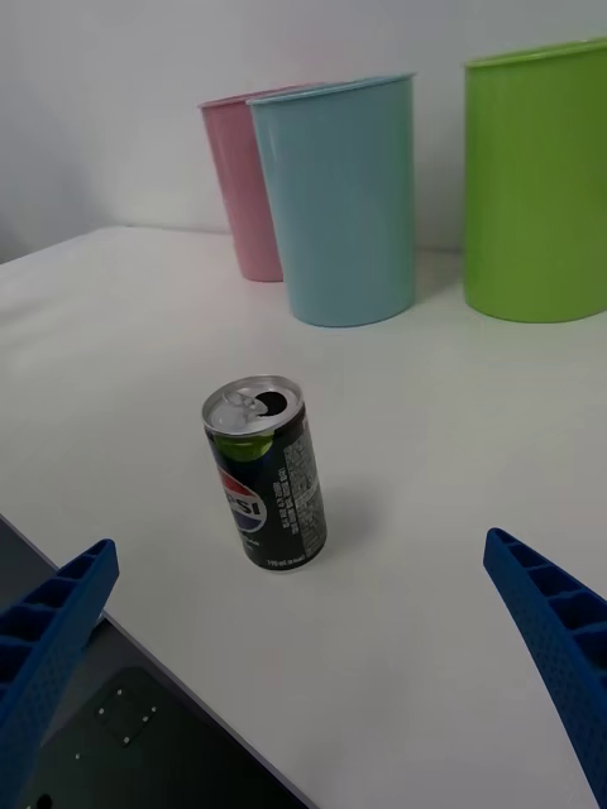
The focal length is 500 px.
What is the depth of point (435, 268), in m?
0.637
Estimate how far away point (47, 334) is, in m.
0.651
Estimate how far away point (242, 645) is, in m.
0.252
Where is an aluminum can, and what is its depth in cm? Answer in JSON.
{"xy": [264, 473], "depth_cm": 24.3}
